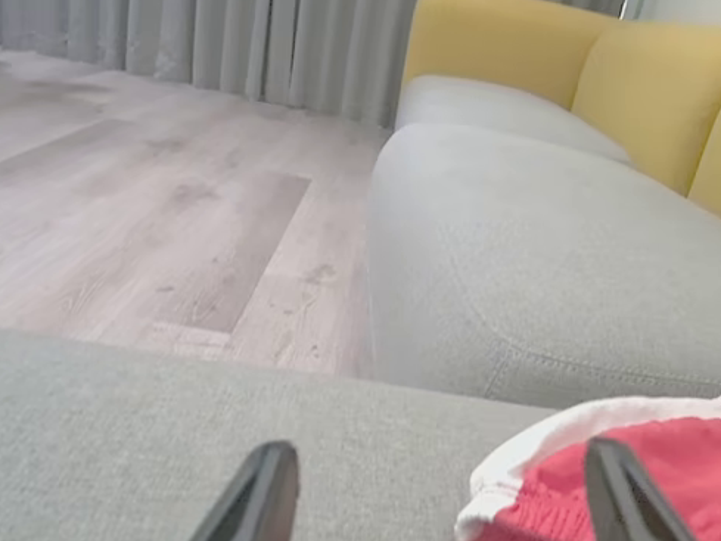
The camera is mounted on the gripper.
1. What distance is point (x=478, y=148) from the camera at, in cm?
122 centimeters
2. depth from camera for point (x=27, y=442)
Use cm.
28 centimeters
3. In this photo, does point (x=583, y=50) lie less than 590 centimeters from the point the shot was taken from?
yes
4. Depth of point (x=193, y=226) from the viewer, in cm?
174 centimeters
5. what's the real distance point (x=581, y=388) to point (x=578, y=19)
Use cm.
242 centimeters
